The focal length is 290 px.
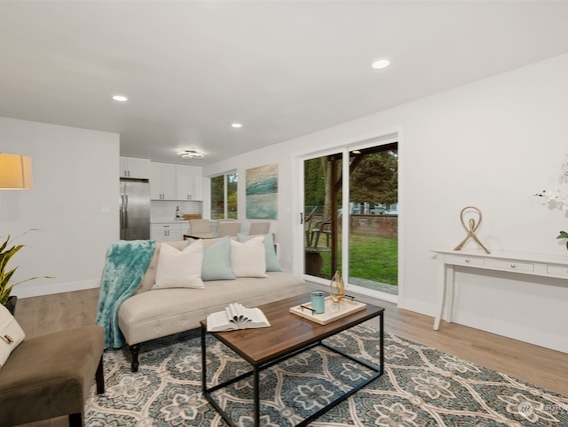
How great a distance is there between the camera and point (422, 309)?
336cm

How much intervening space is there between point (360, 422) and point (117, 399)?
1478 millimetres

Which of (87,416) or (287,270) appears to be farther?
(287,270)

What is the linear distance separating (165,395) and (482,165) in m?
3.37

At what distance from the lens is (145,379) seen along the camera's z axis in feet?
6.51

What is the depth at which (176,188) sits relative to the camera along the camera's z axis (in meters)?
7.41

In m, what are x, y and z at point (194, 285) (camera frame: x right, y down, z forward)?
(-0.82, 0.65, 2.60)

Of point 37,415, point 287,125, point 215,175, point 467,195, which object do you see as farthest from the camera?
point 215,175

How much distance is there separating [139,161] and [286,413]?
6.12m

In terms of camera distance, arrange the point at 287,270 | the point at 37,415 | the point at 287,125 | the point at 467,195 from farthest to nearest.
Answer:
the point at 287,270 → the point at 287,125 → the point at 467,195 → the point at 37,415

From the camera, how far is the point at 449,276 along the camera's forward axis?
3126 mm

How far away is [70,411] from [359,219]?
3.70m

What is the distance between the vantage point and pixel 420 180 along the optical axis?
11.2 feet

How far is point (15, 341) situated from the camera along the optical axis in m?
1.50

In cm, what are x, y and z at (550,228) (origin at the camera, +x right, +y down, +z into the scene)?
(228, 13, 258)

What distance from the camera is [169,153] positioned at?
6221mm

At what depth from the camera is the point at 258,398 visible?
1394 millimetres

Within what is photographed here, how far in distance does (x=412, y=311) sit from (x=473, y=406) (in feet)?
5.59

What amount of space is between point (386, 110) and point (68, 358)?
3.85 meters

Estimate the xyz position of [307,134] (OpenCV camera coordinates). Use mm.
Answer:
(384, -1296, 4770)

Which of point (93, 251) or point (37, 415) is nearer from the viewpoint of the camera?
point (37, 415)

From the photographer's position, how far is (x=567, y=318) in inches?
98.1

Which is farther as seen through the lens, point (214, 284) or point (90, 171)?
point (90, 171)
